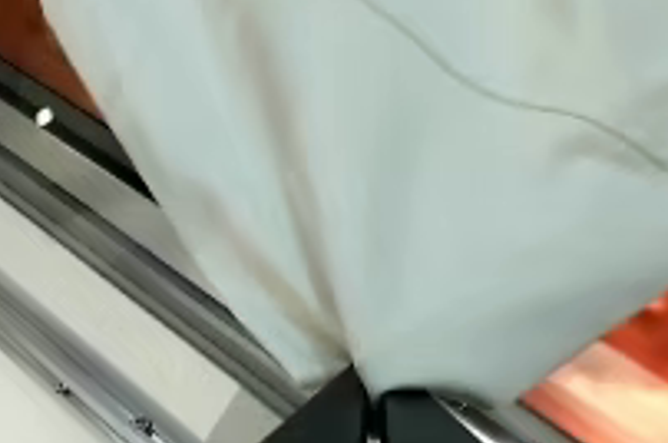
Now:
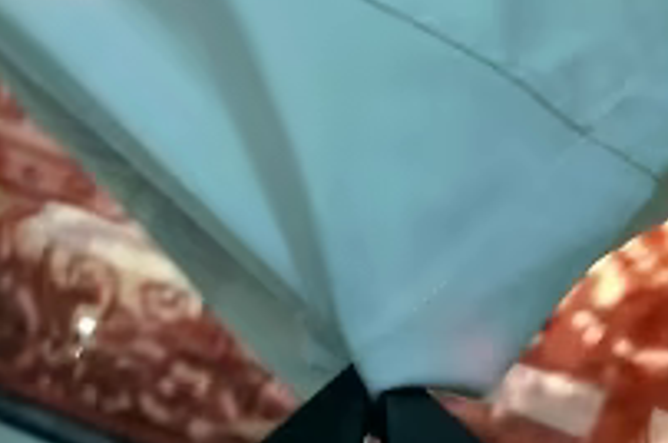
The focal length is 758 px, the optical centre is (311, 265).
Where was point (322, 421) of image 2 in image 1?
on the gripper
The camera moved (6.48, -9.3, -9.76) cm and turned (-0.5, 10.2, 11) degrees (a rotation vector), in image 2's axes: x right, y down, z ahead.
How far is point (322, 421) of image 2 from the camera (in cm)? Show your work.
Same point in image 1: it moves with the camera, so can't triangulate
Depth by eye ≈ 13.0 cm
